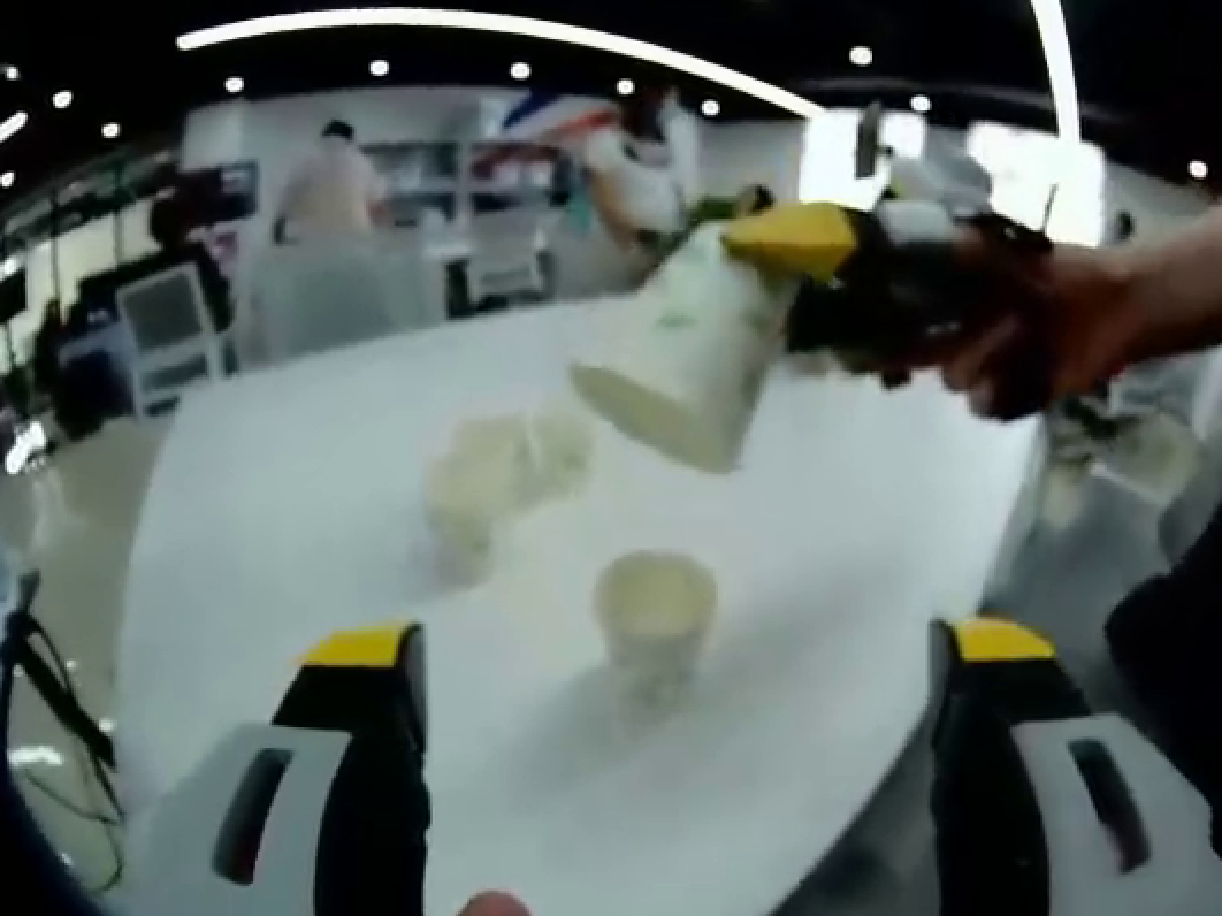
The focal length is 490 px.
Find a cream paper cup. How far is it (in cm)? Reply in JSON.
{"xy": [677, 371], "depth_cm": 15.9}
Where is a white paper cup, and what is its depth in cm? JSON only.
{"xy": [652, 599], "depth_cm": 26.3}
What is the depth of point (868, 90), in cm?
419.4
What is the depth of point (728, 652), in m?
0.33
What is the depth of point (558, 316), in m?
1.23
